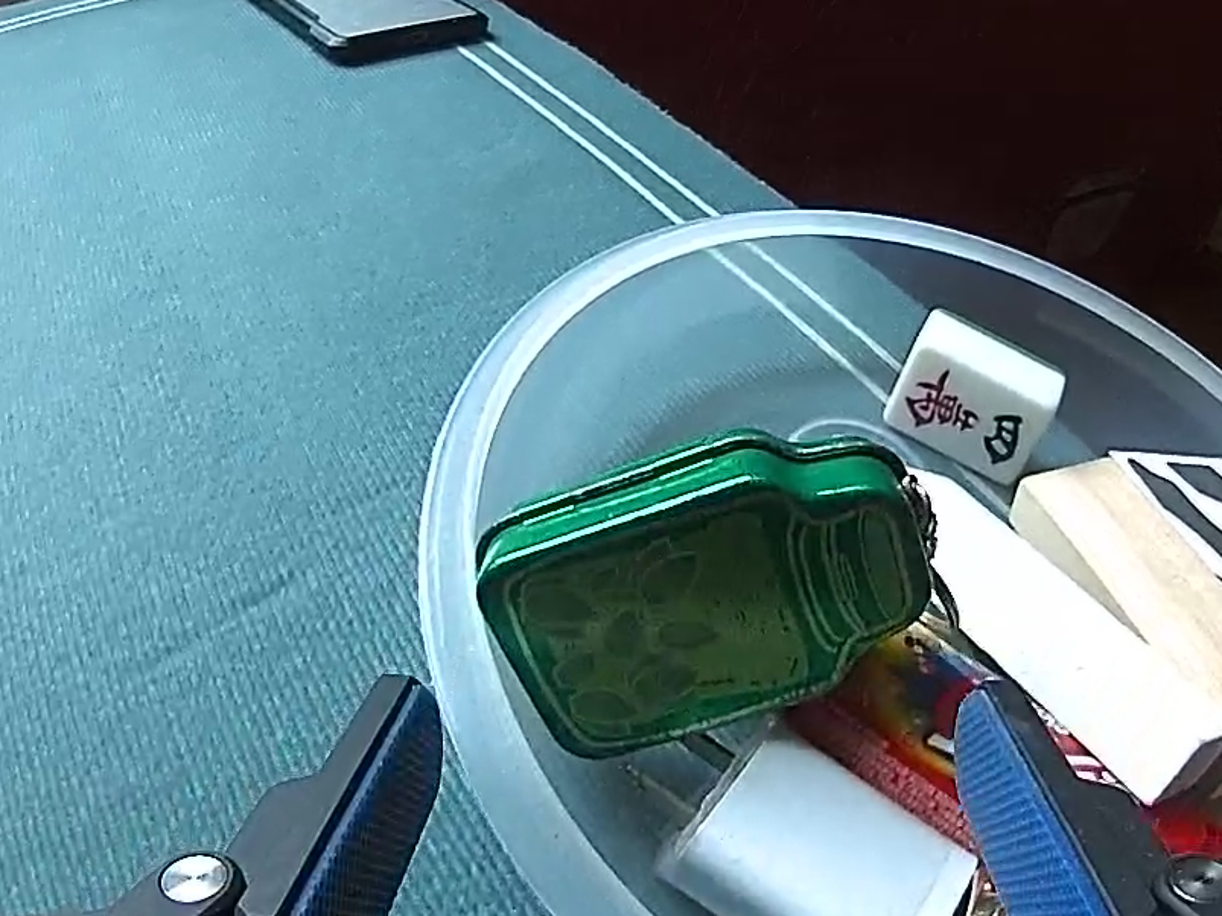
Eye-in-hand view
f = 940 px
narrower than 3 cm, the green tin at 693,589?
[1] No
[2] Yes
1
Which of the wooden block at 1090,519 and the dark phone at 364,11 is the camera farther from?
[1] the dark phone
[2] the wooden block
1
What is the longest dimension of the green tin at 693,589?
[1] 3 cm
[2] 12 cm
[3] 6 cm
3
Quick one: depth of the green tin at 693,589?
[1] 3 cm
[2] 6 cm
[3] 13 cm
3
